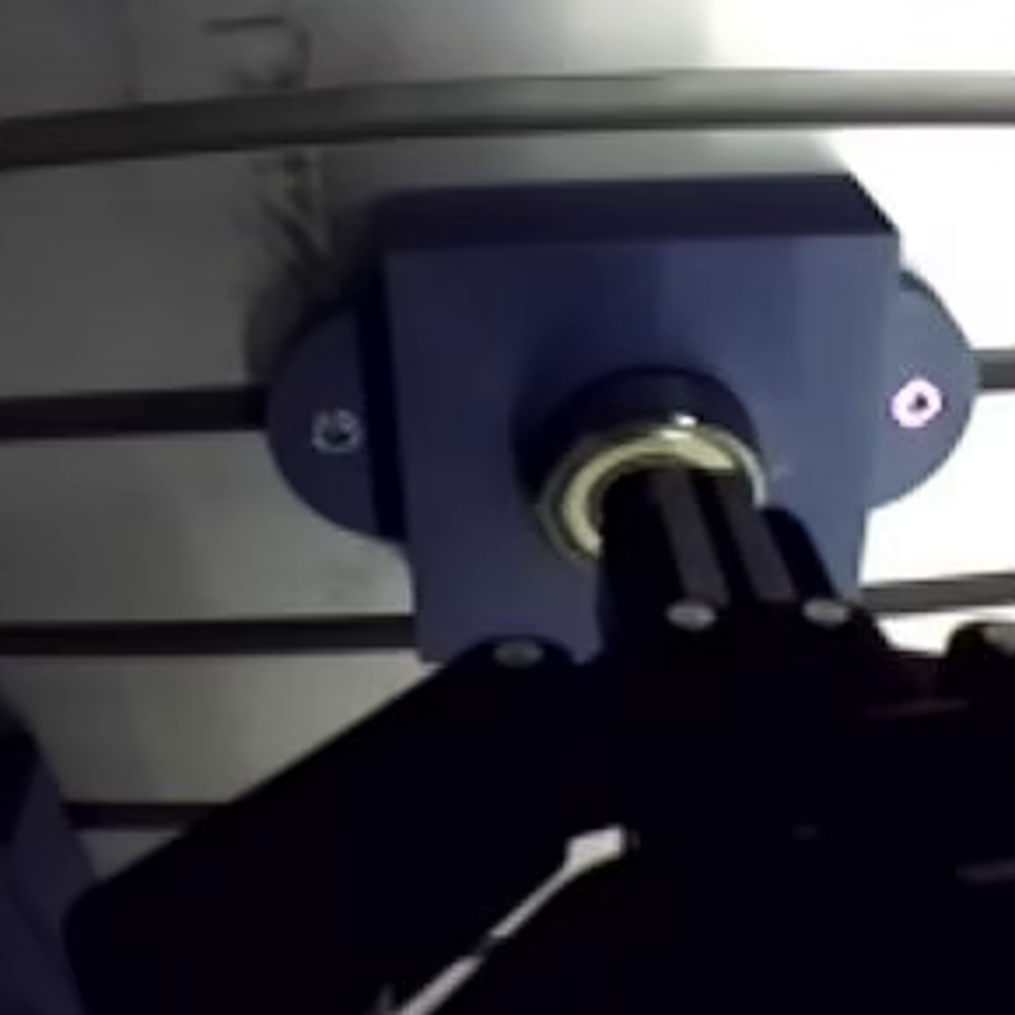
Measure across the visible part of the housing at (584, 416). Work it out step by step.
True size ≈ 11.9 cm
Endpoints: (267, 432), (973, 398)
Size in pixels = √((973 - 267)² + (432 - 398)²) = 707 px
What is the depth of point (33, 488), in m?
0.235
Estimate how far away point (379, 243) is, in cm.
21.1
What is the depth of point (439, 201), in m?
0.203
